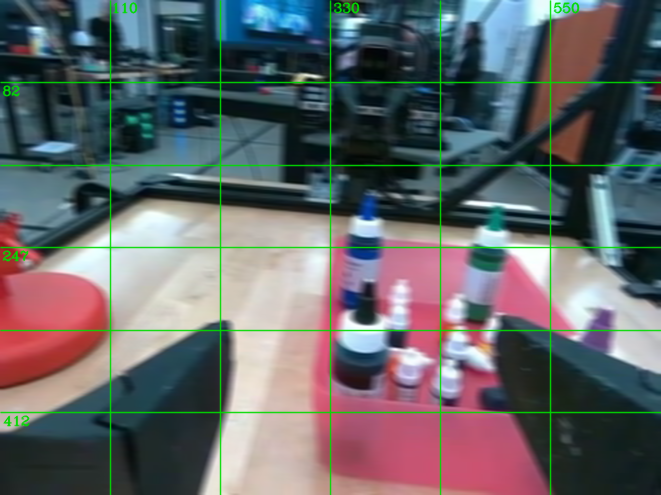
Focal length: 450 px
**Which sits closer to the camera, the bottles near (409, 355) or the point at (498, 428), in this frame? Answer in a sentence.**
The bottles near (409, 355) and the point at (498, 428) differ in depth, and the closer of them is the point at (498, 428).

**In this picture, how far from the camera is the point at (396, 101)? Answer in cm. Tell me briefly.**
The scene depth at the point at (396, 101) is 54.1 cm.

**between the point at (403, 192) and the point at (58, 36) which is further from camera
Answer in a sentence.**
When the point at (403, 192) and the point at (58, 36) are compared by camera distance, the farther is the point at (58, 36).

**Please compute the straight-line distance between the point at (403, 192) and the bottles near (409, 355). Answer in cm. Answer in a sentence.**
The actual distance between the point at (403, 192) and the bottles near (409, 355) is close to 51.1 cm.

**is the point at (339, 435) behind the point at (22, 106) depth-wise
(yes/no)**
no

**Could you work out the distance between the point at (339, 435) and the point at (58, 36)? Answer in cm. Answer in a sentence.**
A straight line from the point at (339, 435) to the point at (58, 36) would be 382.3 cm long.

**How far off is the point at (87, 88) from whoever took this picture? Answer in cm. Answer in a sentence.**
Relative to the camera, the point at (87, 88) sits at a depth of 316.3 cm.

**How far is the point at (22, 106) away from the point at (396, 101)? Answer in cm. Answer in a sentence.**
A straight line from the point at (22, 106) to the point at (396, 101) would be 401.7 cm long.

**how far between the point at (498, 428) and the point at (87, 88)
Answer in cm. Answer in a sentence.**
From the point at (498, 428) to the point at (87, 88) it is 367.3 cm.

